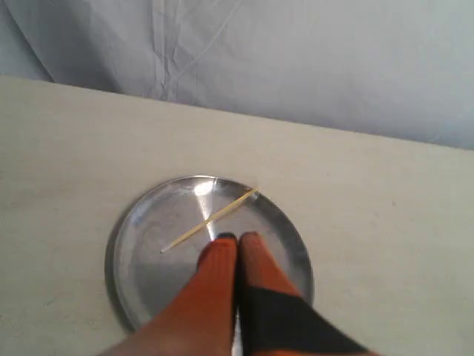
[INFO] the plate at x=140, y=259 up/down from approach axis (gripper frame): Down by 20 centimeters
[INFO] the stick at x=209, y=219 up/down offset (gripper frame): Down by 19 centimeters
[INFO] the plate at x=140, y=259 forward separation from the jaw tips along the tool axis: 27 centimeters
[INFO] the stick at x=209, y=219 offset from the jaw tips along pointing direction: 35 centimeters
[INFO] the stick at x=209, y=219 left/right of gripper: Left
